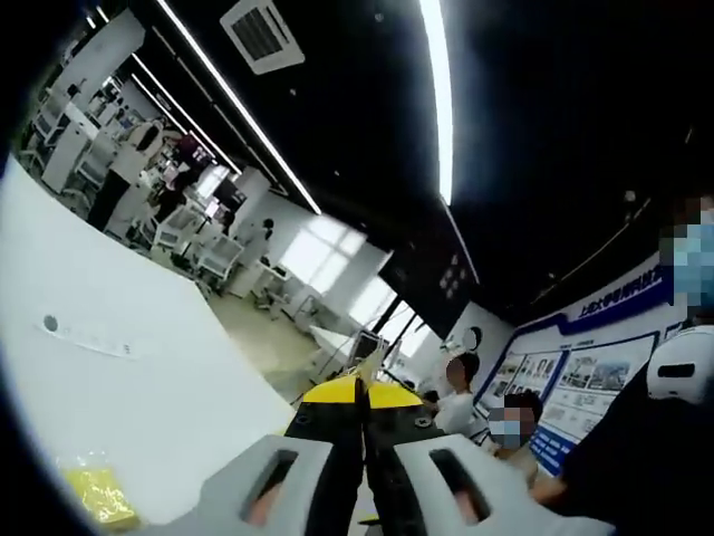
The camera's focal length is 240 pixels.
| the point at (544, 389) camera range | 1.59m. |
| distance the point at (183, 398) to the point at (277, 179) | 6.41m. |
| the point at (277, 179) range from camera | 5.83m. |
| depth of the point at (258, 249) | 3.39m. |
| the point at (309, 332) depth | 4.75m. |
| the point at (225, 168) vs the point at (177, 185) farther | The point at (225, 168). |
| sensor-to-point at (183, 398) distance | 0.34m. |
